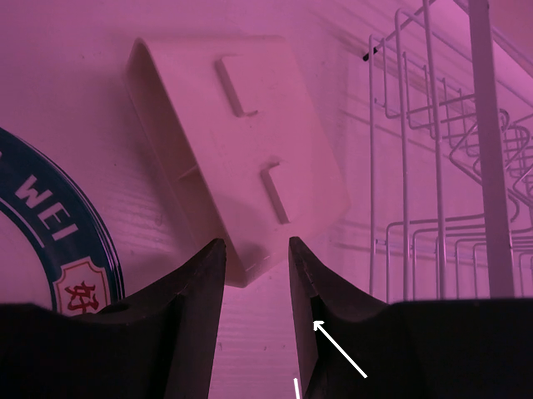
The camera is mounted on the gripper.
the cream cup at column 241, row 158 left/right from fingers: 7 millimetres to the left
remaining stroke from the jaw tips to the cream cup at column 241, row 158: 39 millimetres
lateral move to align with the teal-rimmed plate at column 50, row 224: 84 millimetres to the left
